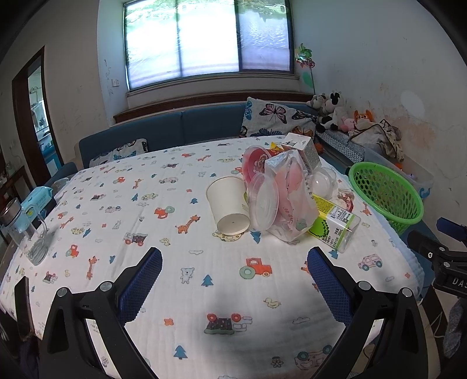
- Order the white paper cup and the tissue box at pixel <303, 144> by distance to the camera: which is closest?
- The closer one is the white paper cup.
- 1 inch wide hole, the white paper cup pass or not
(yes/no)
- no
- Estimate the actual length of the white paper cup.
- About 4.0 inches.
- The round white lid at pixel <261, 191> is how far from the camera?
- Maybe 11.0 inches.
